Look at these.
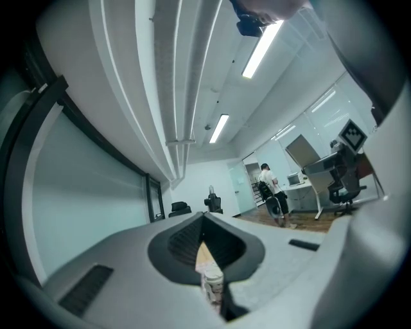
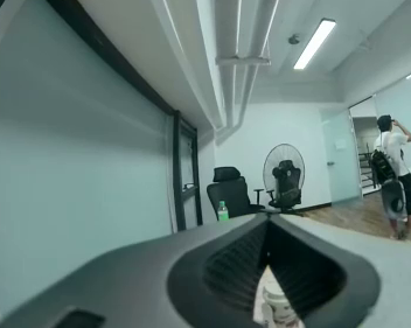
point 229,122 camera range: 10.3 feet
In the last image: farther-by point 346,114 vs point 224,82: 4.8 feet
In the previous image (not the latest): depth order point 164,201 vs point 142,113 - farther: Point 164,201
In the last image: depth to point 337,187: 10.1 feet
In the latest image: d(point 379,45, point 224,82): 10.0 feet
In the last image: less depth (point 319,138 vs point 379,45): Point 379,45
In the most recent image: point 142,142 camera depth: 4.3 feet
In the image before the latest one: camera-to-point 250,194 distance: 12.2 feet
